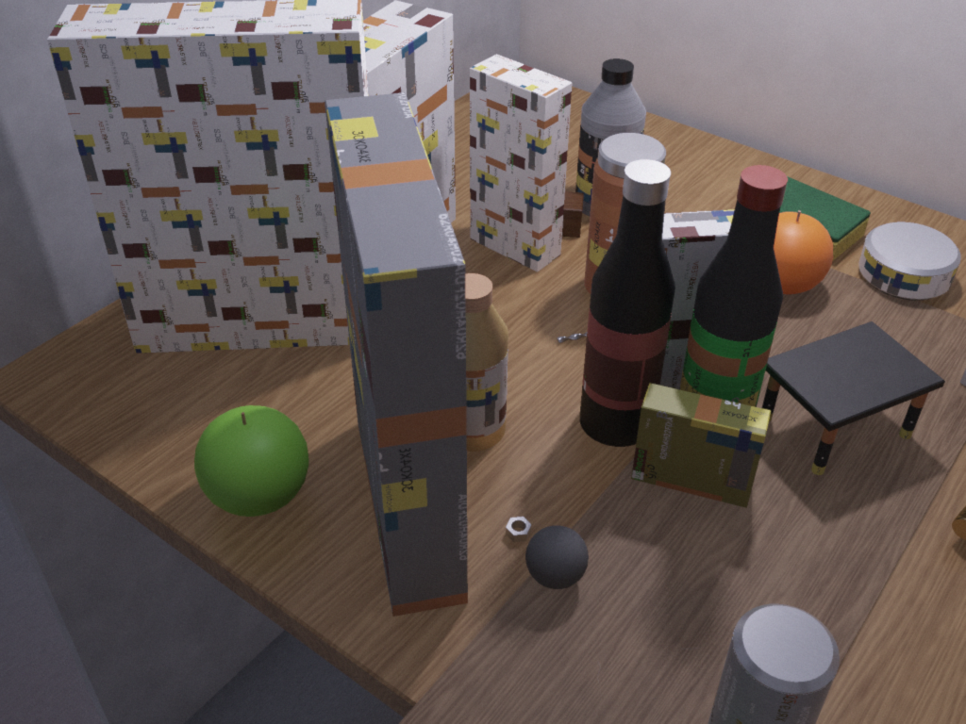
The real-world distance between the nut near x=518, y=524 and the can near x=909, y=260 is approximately four hundred sixty-one millimetres.
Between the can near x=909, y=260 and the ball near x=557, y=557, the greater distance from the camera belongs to the can.
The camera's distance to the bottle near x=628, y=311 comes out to seven hundred thirty-three millimetres.
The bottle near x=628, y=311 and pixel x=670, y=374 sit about one hundred thirty-six millimetres from each other.
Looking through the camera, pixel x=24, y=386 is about eight hundred seventy-one millimetres away.
